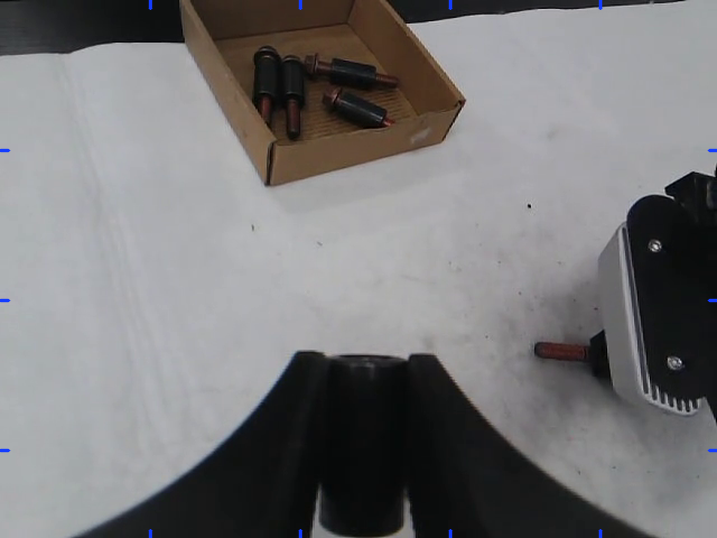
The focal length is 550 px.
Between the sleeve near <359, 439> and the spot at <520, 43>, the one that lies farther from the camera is the spot at <520, 43>.
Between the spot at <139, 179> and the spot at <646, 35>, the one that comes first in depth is the spot at <139, 179>.
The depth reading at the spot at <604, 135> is forty-eight centimetres.
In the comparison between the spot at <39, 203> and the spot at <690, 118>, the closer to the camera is the spot at <39, 203>.
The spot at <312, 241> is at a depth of thirty-four centimetres.
